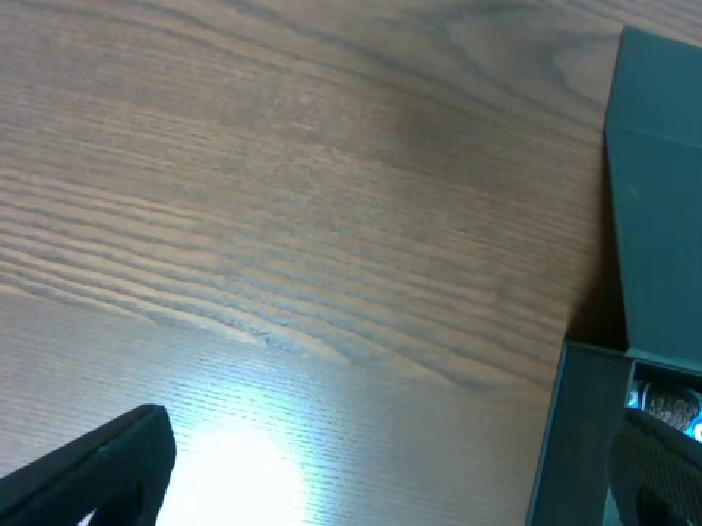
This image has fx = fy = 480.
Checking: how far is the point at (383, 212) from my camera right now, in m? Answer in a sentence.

The distance from the camera to the point at (383, 212) comes out to 0.336 meters.

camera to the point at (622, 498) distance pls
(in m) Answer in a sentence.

Along the camera's viewing axis, the point at (622, 498) is 0.086 meters out.

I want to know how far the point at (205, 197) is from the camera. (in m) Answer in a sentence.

The camera is separated from the point at (205, 197) by 0.336 meters.

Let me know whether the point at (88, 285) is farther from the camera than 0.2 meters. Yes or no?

Yes.

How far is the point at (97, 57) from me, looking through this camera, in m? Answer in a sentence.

In this image, the depth of the point at (97, 57) is roughly 0.340 meters.

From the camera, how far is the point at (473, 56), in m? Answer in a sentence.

The point at (473, 56) appears at a camera distance of 0.342 meters.

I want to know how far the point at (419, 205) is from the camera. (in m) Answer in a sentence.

The distance between the lens and the point at (419, 205) is 0.336 meters.

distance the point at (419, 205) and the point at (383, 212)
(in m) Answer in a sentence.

The distance of the point at (419, 205) from the point at (383, 212) is about 0.026 meters.

